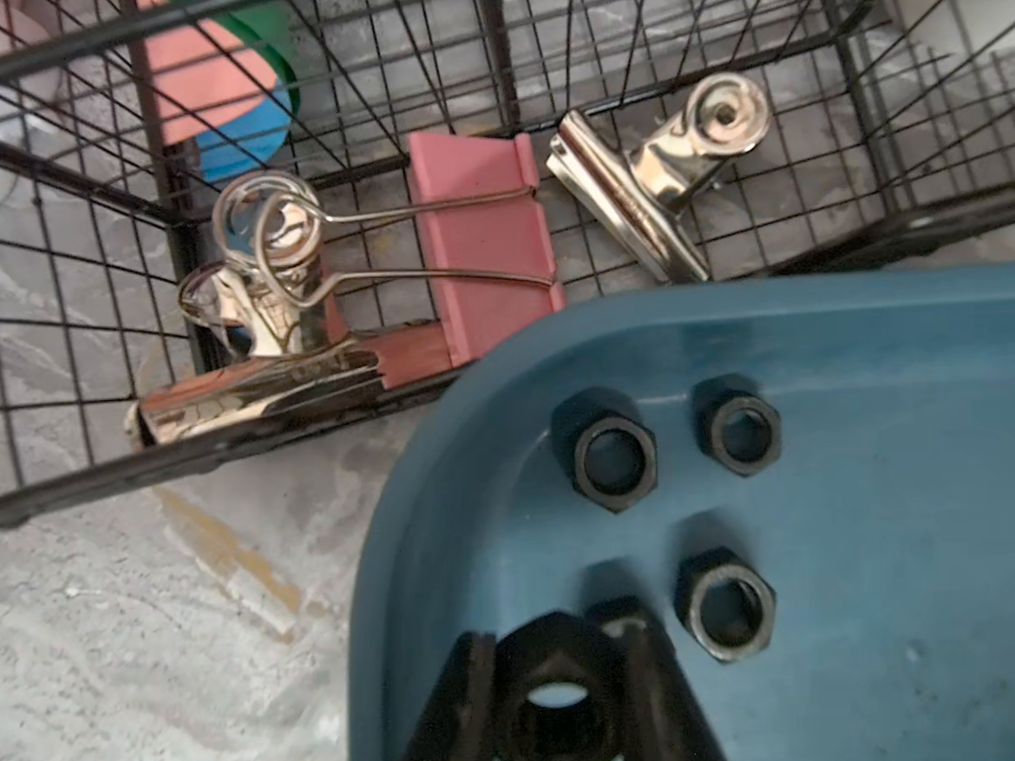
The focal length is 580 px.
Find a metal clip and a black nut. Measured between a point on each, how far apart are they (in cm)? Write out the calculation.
Metal clip: pixel (633, 189), depth ≈ 14.5 cm
Black nut: pixel (725, 598), depth ≈ 14.4 cm
Offset in the image plane ≈ 9.7 cm
Depth offset = 14.5 - 14.4 = 0.1 cm
Straight-line distance = √(offset in the image plane² + depth offset²) = √(9.7² + 0.1²) = 9.7 cm
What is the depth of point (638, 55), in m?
0.157
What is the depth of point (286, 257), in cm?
12.9
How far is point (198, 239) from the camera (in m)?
0.152
